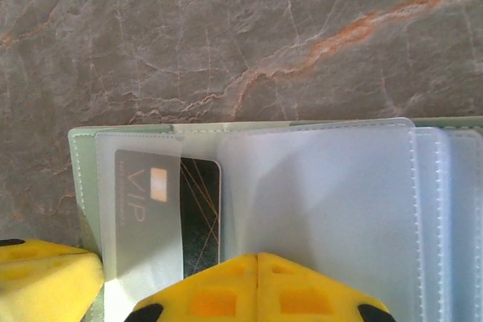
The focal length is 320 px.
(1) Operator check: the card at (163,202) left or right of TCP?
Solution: left
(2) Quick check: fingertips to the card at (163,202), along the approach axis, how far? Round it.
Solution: 1 inch
